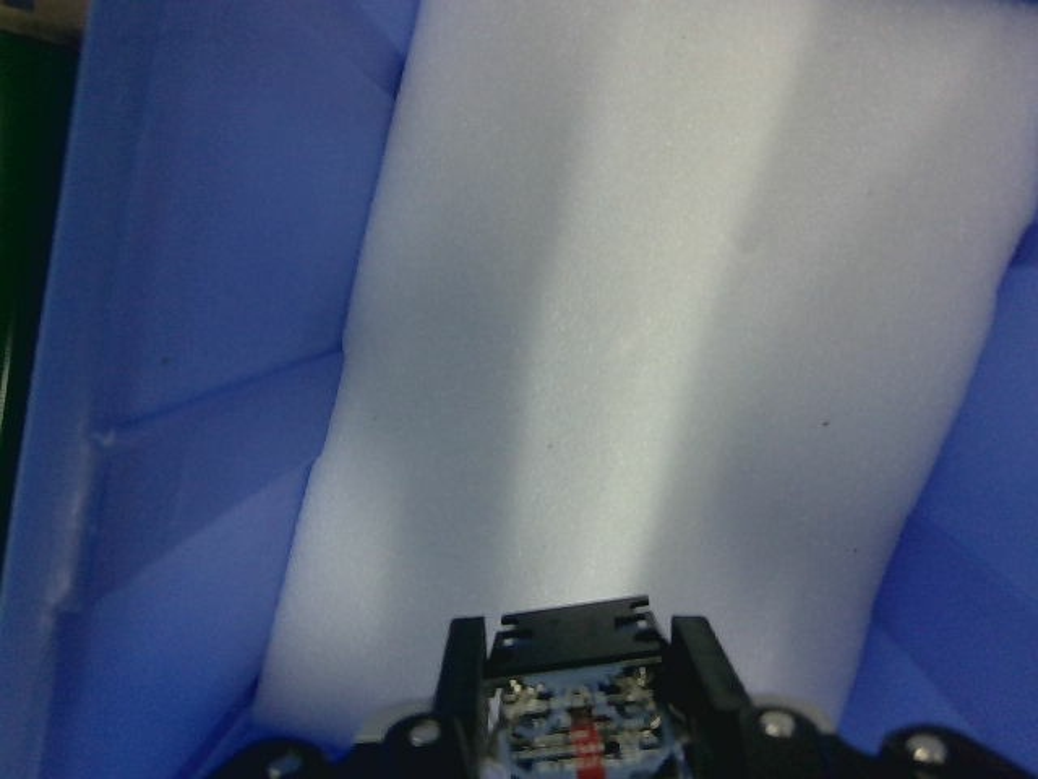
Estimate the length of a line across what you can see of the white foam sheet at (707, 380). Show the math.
Actual size ≈ 17.5 cm
Edges: (354, 297), (941, 436)
Size in pixels = √((941 - 354)² + (436 - 297)²) = 603 px
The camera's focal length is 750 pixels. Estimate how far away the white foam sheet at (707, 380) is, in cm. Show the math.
Depth = focal length · actual size / size in pixels = 750 · 17.5 / 603 = 21.8 cm
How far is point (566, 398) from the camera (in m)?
0.22
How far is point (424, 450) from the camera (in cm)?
22.9
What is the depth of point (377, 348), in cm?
22.5
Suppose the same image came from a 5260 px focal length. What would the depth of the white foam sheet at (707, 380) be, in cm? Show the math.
Depth = focal length · actual size / size in pixels = 5260 · 17.5 / 603 = 152.7 cm
